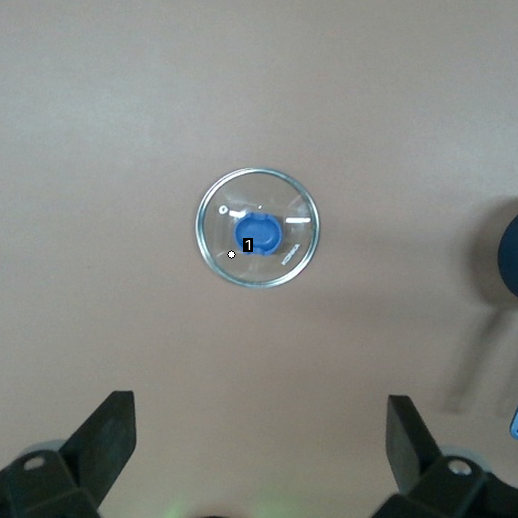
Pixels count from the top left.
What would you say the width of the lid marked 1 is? about 174 mm
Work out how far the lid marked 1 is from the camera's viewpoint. about 613 mm
